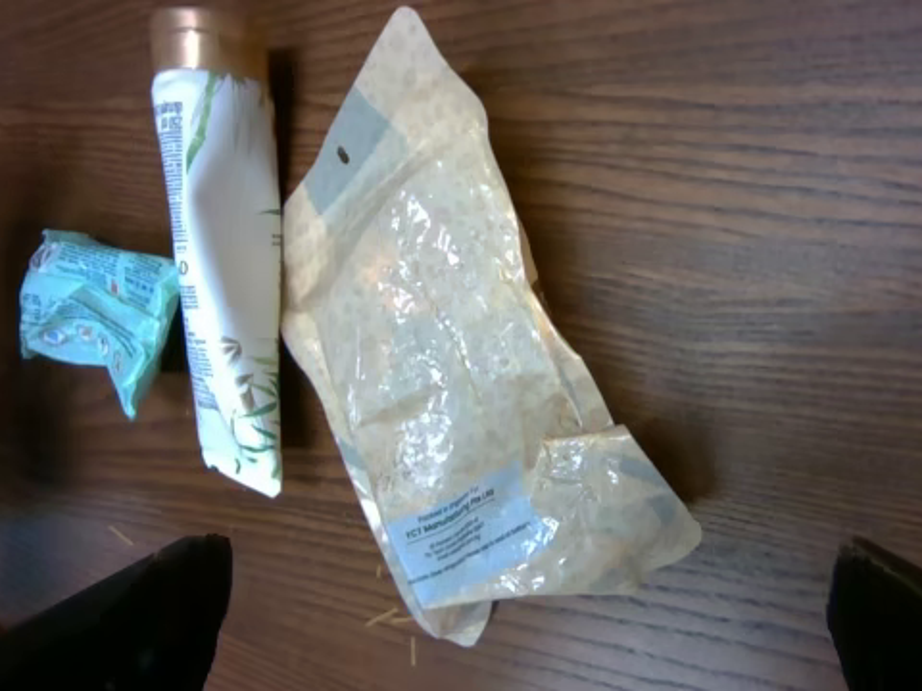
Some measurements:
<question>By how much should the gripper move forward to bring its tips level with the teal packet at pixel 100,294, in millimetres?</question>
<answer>About 231 millimetres</answer>
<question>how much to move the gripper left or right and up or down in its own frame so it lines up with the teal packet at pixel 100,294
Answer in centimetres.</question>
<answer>Left: 22.4 centimetres, down: 4.0 centimetres</answer>
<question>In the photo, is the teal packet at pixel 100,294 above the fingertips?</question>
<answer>Yes</answer>
